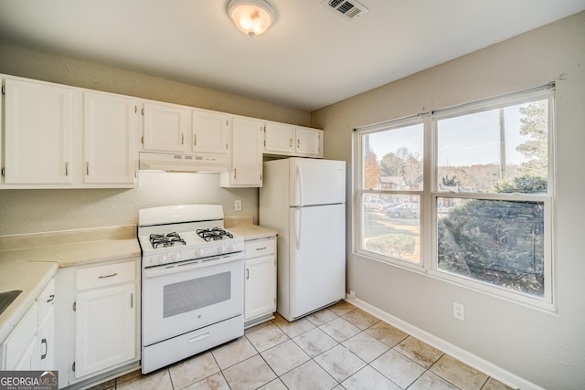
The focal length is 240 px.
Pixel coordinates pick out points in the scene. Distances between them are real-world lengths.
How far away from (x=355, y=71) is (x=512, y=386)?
2.83m

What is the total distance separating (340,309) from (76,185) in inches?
112

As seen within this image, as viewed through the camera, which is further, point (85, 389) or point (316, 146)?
point (316, 146)

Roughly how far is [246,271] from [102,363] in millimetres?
1214

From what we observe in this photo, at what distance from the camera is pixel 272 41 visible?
5.99ft

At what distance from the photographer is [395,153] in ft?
8.56

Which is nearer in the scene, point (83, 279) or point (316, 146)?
point (83, 279)

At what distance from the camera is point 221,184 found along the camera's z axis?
2.80m

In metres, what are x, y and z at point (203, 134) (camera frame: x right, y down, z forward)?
(-0.89, -0.60, 2.38)

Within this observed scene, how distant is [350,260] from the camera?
2998 mm

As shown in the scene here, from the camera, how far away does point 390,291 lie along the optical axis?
2564mm

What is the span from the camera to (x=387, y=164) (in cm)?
270

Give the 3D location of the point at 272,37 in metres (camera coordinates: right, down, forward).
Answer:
(-0.15, -1.17, 1.78)

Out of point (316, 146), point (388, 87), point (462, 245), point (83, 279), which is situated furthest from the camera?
point (316, 146)

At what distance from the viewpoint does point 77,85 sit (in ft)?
6.79

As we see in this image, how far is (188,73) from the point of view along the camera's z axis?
2.35m

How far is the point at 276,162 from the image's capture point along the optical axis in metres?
2.74

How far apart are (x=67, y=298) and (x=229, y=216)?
1.57 meters

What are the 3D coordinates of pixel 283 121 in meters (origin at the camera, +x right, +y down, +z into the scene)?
(-0.12, -1.03, 3.33)

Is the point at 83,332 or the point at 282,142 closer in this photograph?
the point at 83,332

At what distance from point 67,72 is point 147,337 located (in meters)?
2.29

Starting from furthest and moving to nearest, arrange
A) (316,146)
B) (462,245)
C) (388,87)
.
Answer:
1. (316,146)
2. (388,87)
3. (462,245)

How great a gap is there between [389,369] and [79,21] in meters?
3.40
